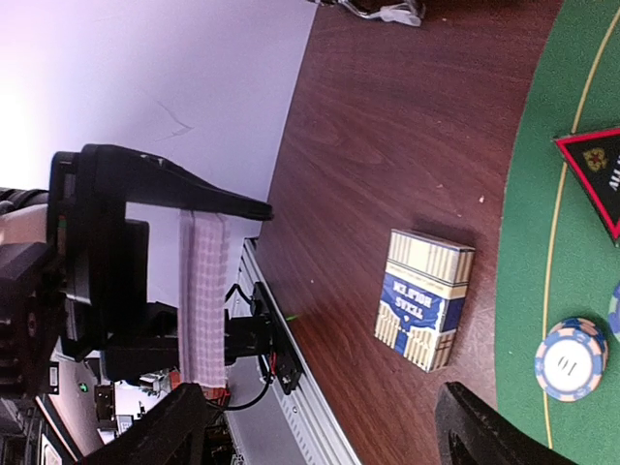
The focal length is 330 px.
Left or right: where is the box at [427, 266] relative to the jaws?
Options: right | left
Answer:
right
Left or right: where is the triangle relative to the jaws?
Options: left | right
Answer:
right
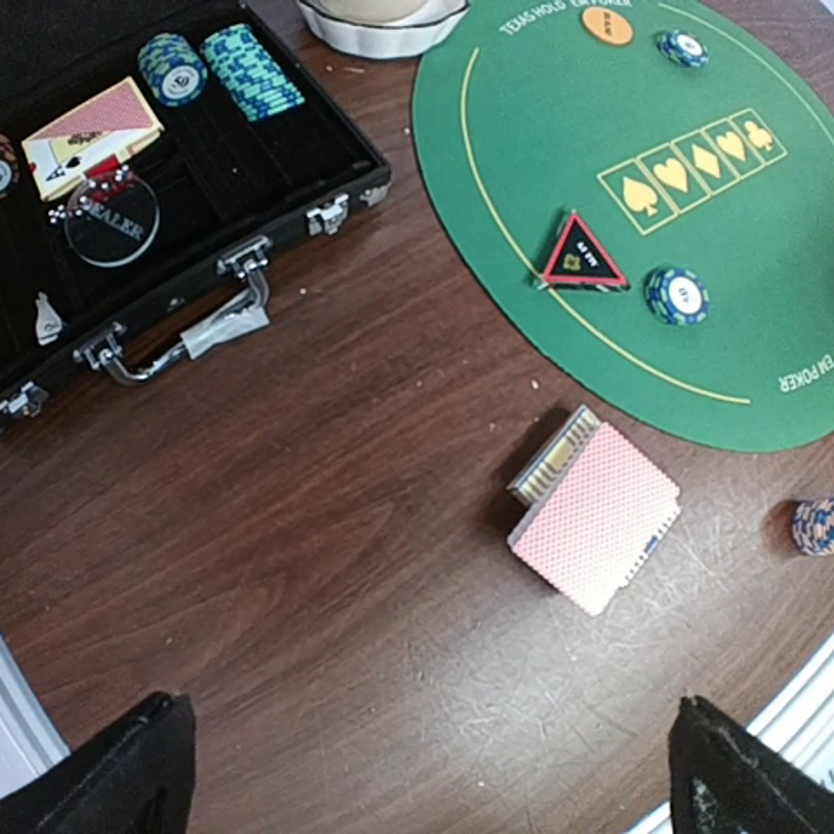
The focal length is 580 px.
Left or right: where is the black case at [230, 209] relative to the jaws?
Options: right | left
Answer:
left
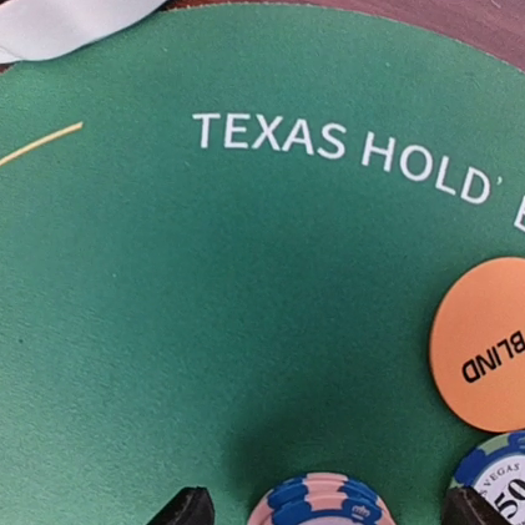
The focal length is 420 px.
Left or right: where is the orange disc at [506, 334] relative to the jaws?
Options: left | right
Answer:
right
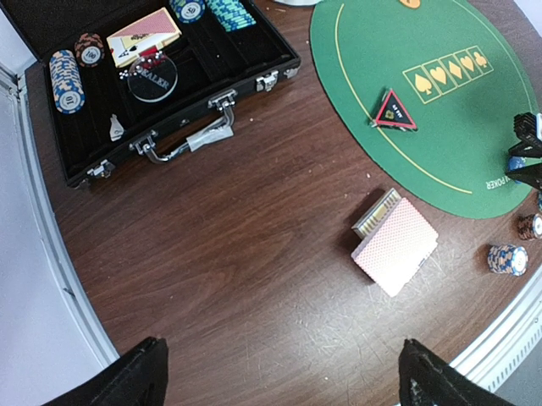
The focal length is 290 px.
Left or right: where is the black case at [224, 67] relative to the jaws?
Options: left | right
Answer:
left
